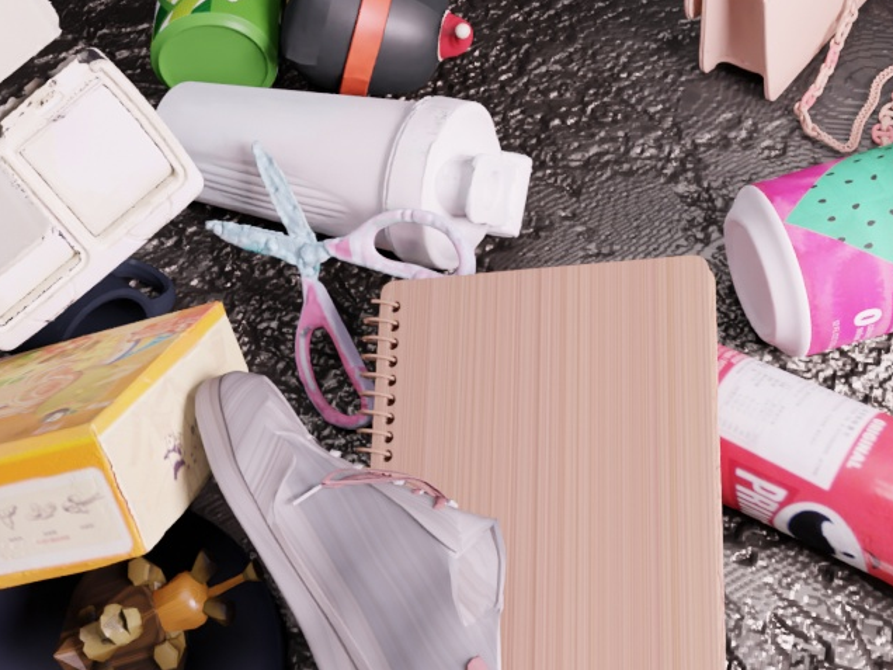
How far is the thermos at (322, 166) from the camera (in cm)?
74.6
